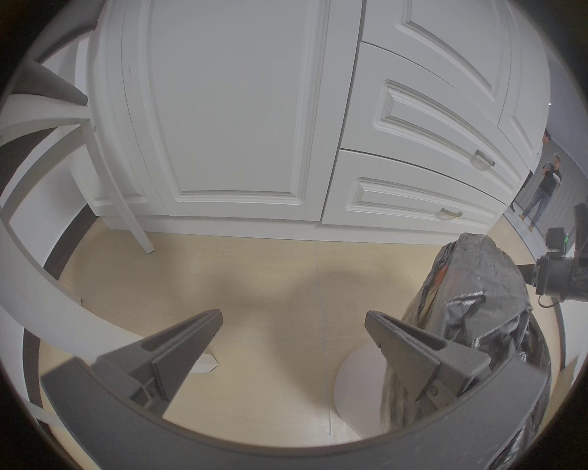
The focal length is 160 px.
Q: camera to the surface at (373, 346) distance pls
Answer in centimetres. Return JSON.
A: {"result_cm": 26.7}
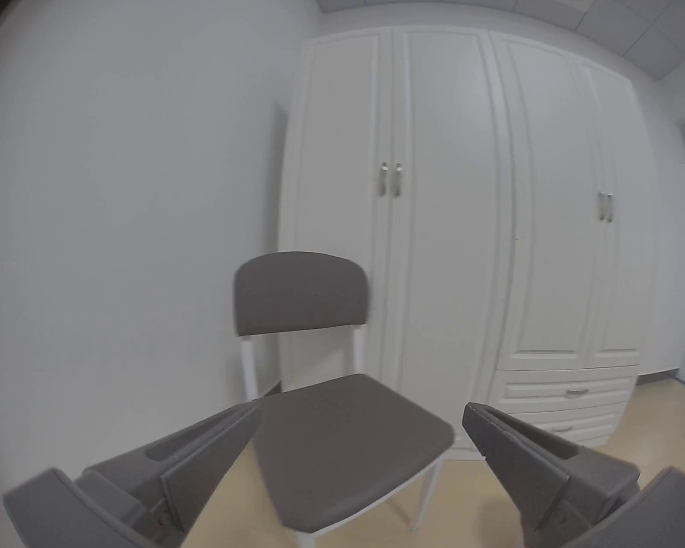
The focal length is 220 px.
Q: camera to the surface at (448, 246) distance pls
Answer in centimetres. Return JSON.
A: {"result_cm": 64.7}
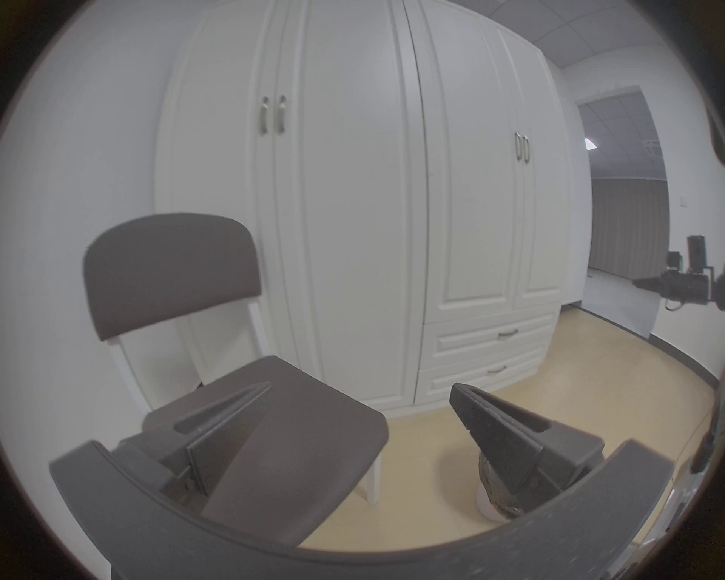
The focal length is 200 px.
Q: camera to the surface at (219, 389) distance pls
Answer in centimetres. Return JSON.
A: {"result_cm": 33.3}
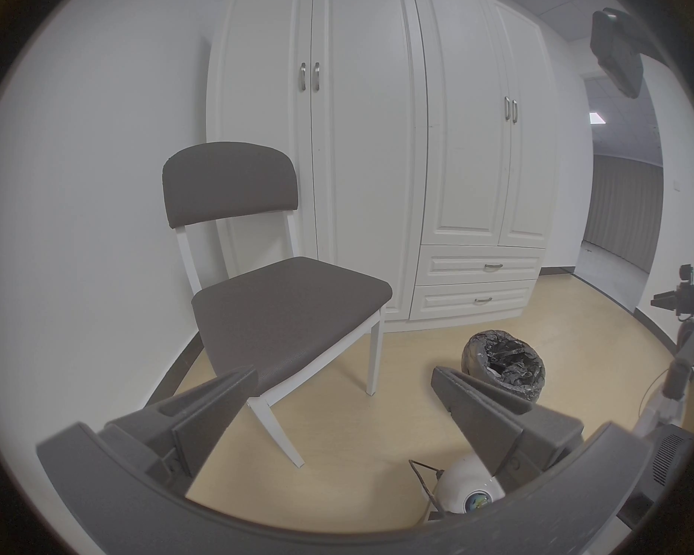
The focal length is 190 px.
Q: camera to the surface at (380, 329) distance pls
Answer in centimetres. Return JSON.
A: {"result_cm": 49.2}
